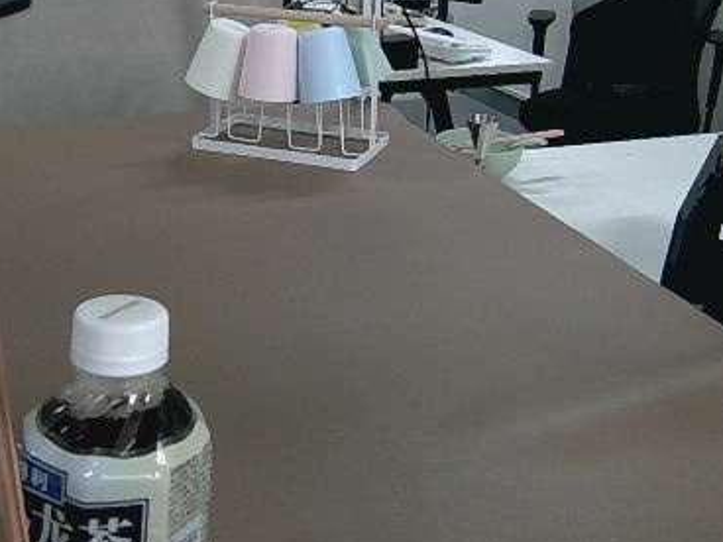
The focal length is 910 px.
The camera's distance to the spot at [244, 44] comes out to one hundred seven centimetres.
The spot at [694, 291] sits eighty-three centimetres from the camera.
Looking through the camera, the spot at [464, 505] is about fifty-four centimetres away.
